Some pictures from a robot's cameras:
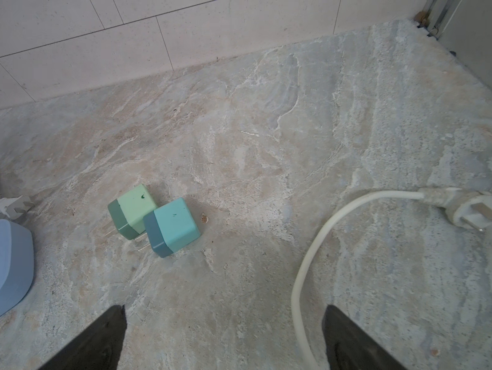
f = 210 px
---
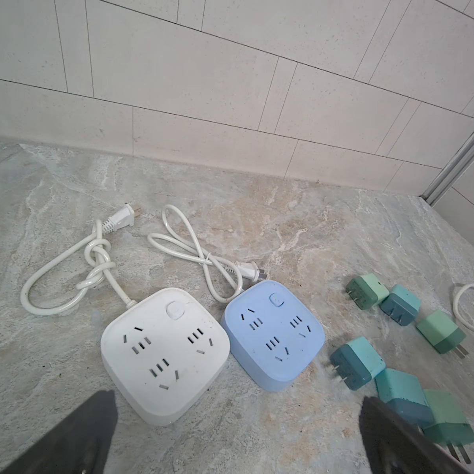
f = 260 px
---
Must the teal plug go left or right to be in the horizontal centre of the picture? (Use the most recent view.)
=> left
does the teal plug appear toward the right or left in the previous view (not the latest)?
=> left
